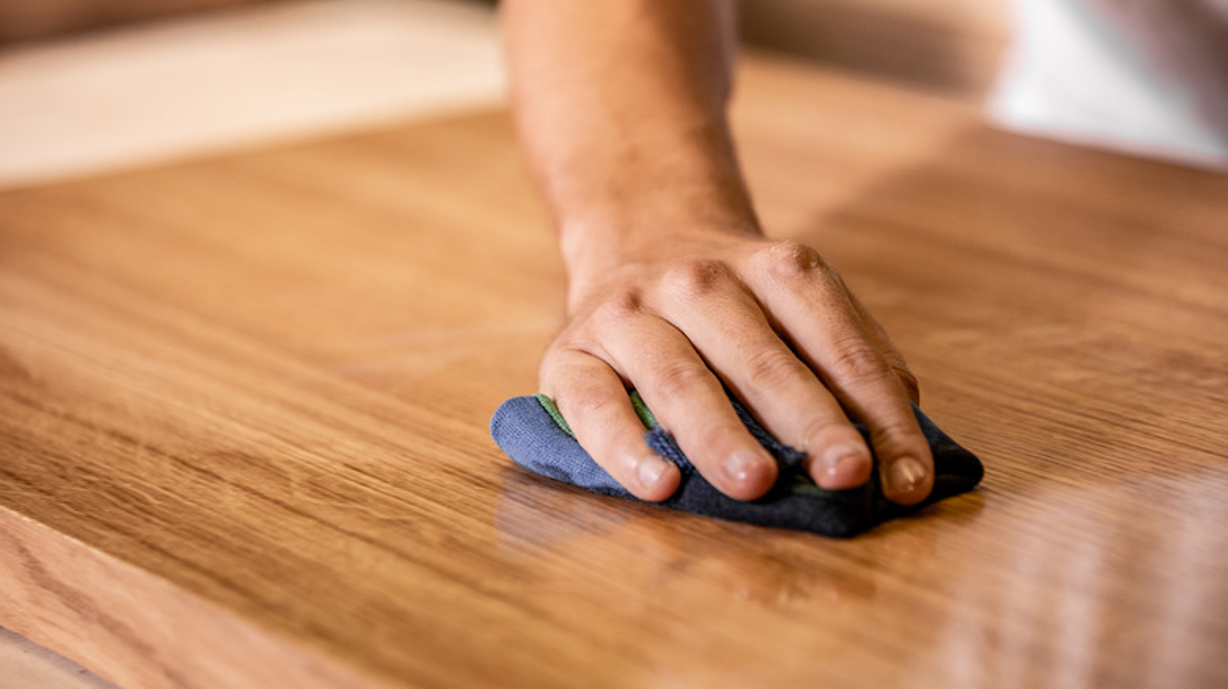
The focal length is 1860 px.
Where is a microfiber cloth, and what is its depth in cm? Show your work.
Pixel: (698, 496)
Opposite edges: (495, 439), (972, 486)
Size in pixels = √((972 − 495)² + (486 − 439)²) = 479 px
Real size ≈ 15.5 cm
Depth = focal length × real size / size in pixels = 1860 × 15.5 / 479 = 60.2 cm
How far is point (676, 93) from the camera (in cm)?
78.4
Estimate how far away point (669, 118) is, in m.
0.776
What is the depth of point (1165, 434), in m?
0.658
